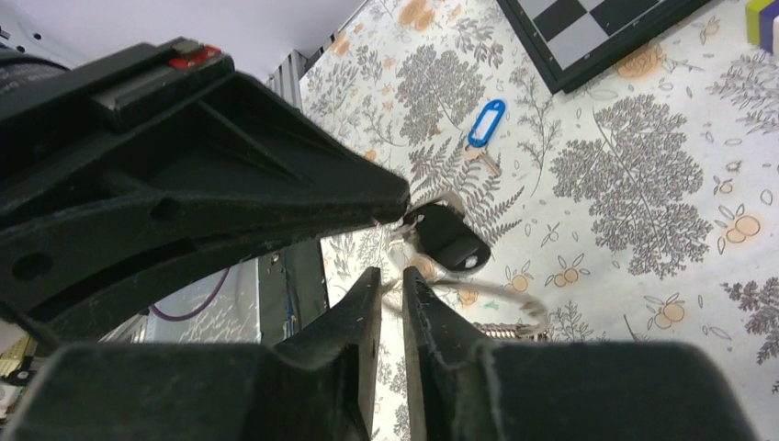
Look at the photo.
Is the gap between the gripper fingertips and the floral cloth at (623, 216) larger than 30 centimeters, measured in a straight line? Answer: No
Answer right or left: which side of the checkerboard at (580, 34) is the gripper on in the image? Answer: Left
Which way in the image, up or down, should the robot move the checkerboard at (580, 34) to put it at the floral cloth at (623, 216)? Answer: Down
